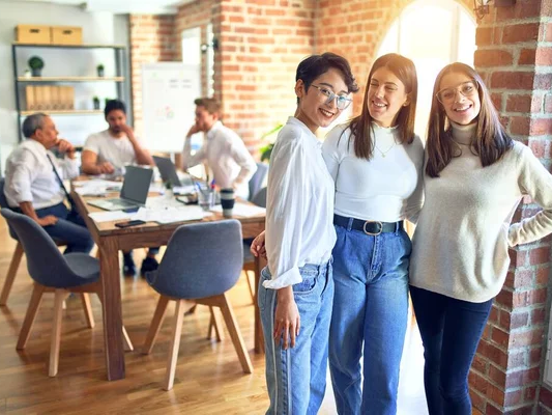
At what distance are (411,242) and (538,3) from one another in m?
1.03

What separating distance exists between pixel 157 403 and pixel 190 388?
7.7 inches

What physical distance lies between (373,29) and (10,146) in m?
5.33

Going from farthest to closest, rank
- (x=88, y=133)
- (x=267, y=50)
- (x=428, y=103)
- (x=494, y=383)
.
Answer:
(x=88, y=133) → (x=267, y=50) → (x=428, y=103) → (x=494, y=383)

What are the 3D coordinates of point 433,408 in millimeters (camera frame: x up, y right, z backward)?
(-755, 593, -2179)

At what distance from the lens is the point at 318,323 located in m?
1.82

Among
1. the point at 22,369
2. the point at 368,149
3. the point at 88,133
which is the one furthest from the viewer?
the point at 88,133

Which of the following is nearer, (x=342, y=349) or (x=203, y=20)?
(x=342, y=349)

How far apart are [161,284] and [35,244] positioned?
701 mm

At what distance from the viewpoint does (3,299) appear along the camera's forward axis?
4.05 meters

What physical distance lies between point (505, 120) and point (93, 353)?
2500 millimetres

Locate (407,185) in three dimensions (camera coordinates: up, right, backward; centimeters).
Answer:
(7, 44, -194)

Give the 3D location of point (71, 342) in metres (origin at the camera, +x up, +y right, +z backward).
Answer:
(-0.80, -1.21, -3.46)

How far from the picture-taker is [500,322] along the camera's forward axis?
8.07 ft

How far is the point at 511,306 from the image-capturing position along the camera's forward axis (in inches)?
94.3

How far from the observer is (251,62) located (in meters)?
5.32

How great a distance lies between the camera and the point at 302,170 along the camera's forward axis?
166 cm

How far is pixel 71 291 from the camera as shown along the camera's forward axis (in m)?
3.19

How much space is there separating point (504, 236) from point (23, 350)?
8.95 feet

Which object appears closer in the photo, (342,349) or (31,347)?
(342,349)

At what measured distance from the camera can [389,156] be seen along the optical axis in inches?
75.0

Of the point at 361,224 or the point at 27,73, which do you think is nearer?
the point at 361,224

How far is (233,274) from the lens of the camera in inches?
118
